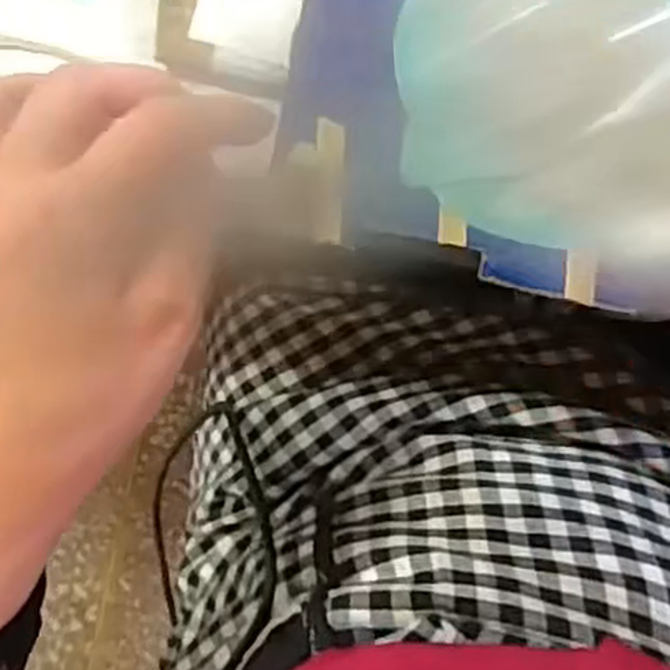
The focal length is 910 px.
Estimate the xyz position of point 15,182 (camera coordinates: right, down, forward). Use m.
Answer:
(-0.091, -0.044, 0.257)

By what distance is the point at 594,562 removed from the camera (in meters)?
0.37

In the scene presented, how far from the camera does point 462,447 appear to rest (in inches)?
17.12

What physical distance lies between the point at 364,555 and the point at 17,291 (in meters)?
0.20

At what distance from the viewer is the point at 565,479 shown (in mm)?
410

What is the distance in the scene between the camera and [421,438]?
451 mm

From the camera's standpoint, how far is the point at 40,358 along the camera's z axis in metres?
0.25

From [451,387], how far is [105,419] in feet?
0.75

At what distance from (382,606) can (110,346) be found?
170 millimetres

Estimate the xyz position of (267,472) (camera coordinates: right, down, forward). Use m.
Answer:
(-0.033, 0.065, 0.474)

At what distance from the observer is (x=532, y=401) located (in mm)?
438

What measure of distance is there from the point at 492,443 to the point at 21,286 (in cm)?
25.1

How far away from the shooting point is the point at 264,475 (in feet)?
1.55

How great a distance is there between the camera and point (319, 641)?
1.208 ft

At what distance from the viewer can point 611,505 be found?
399mm

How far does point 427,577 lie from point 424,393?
0.335 ft

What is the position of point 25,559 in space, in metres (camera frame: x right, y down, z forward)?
(-0.087, 0.061, 0.273)
